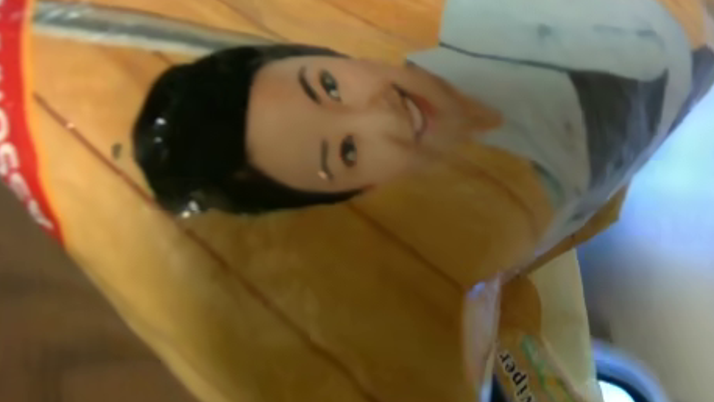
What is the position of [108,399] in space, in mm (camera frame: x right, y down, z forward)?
(-104, 84, 224)

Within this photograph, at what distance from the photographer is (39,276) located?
0.864 ft

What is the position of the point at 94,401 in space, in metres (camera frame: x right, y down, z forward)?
(-0.109, 0.084, 0.224)

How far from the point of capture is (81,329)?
245 millimetres

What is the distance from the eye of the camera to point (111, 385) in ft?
0.75

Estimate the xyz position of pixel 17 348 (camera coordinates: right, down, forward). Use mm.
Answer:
(-150, 65, 240)

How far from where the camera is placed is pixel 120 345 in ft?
0.79

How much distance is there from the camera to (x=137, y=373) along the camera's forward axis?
231 mm

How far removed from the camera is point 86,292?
0.845 ft

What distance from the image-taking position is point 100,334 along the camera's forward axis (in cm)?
24.3

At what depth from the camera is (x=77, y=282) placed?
0.26 meters

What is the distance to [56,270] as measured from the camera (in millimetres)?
265
